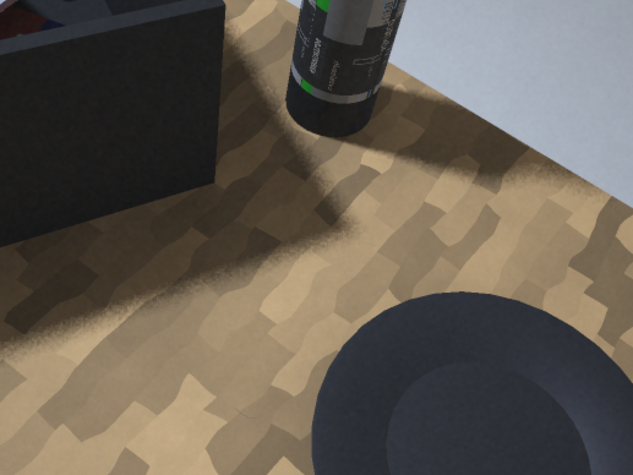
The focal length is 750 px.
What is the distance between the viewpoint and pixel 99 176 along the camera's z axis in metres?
0.525

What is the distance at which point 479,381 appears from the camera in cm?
52.8

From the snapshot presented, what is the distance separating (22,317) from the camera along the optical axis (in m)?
0.505

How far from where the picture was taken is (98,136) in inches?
19.41

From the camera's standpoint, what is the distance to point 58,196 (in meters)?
0.520
